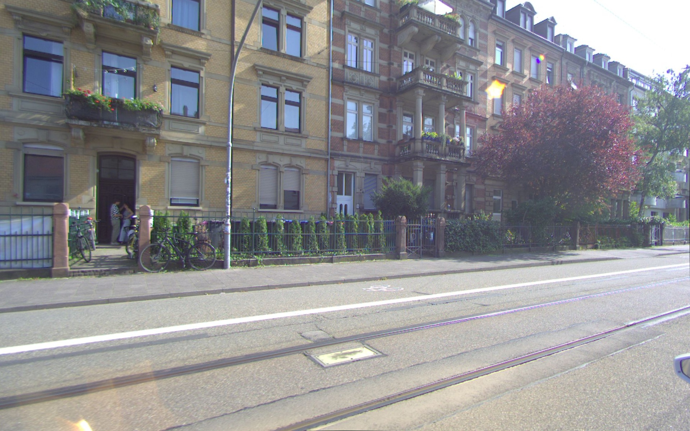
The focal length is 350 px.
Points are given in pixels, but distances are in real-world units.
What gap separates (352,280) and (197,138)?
33.3 ft

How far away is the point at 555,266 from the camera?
39.8 ft

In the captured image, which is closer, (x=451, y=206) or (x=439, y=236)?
(x=439, y=236)

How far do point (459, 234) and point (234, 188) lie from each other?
32.8 feet

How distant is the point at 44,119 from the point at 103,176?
5.16 metres

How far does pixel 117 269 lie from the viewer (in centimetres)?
857

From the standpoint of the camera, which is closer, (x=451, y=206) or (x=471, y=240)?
(x=471, y=240)

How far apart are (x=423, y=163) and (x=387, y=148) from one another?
2417mm

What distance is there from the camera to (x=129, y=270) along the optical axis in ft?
28.6

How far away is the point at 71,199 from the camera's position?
1300cm

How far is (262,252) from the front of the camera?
10869mm

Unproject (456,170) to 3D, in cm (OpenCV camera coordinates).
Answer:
(644, -271, 2091)

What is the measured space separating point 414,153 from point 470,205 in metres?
8.00

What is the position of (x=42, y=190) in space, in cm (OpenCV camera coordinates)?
(-1102, -95, 1278)

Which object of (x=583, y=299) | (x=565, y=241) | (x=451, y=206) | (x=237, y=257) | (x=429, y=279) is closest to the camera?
(x=583, y=299)

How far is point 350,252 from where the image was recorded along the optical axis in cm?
1217

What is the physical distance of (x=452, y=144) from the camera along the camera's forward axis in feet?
66.6

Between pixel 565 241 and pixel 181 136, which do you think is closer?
pixel 181 136

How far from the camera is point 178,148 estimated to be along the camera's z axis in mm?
14790

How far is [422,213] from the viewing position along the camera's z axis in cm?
1706

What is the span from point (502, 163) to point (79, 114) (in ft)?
61.8

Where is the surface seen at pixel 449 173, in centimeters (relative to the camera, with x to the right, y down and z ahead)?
(672, -284, 2328)

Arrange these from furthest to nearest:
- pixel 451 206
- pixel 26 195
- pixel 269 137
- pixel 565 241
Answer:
pixel 451 206
pixel 565 241
pixel 269 137
pixel 26 195
